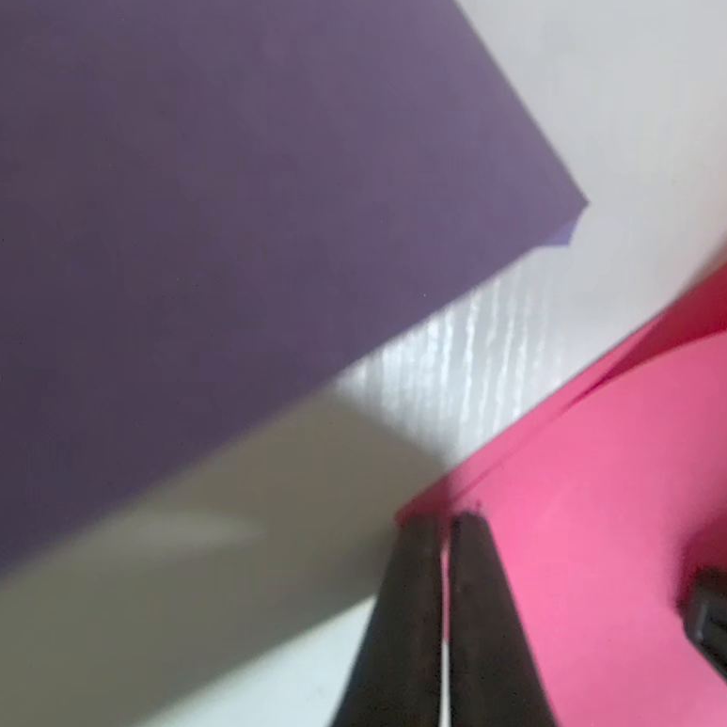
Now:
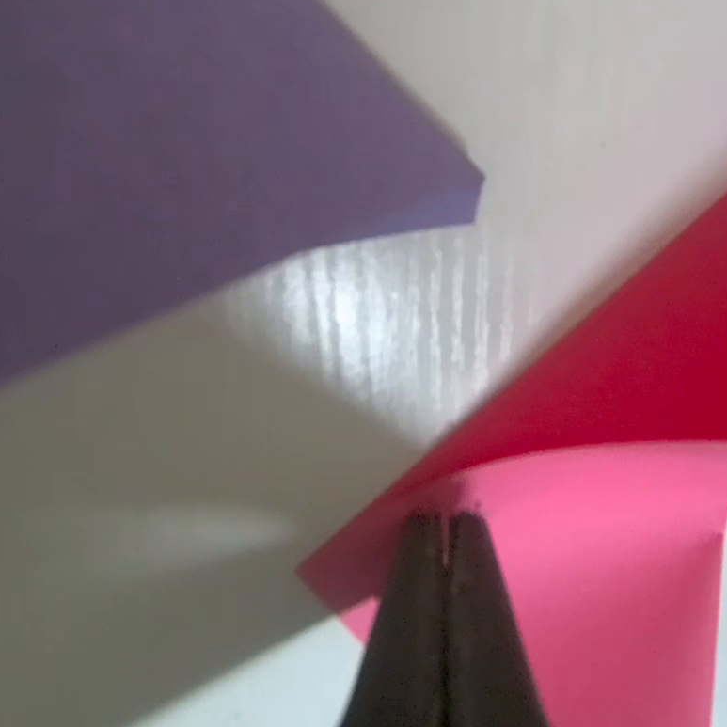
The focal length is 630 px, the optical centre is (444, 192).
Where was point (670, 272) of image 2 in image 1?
[715, 298]
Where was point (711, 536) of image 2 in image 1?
hidden
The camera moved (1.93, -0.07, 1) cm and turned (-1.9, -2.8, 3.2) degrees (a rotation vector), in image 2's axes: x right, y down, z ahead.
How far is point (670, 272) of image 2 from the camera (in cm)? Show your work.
In image 1: (715, 298)
Lens distortion: small
With the camera's turn undone = (715, 298) rotated by (1.9, 2.8, -3.2) degrees = (756, 262)
Disparity in x = 756 - 670 = 86 px
Pixels from centre = 756 - 444 = 312 px
Depth = (focal length * move right - pixels from centre * move ahead) / disparity = (630 * 1.93 - 312 * 1) / 86 = (1215.9 - 312) / 86 = 903.9 / 86 = 10.5 cm
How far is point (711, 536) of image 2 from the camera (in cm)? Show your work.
In image 1: hidden, so can't triangulate
Depth by eye ~ 14.1 cm
